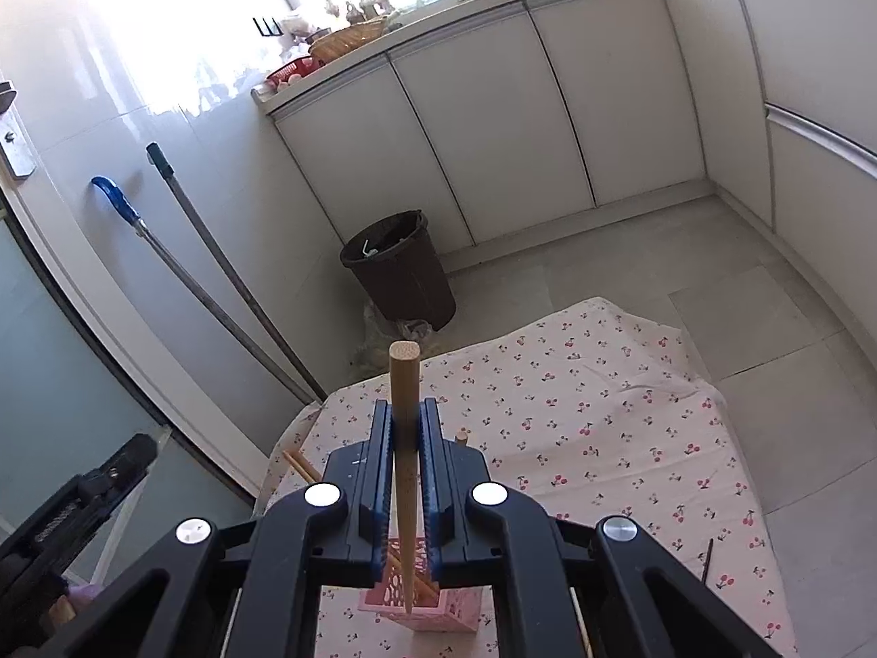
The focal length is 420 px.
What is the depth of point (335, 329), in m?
1.163
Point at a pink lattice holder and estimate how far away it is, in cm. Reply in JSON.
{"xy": [456, 608], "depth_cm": 27.7}
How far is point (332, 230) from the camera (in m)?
1.301
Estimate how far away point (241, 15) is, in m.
1.069
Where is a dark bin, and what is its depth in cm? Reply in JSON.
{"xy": [404, 278], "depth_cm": 106.7}
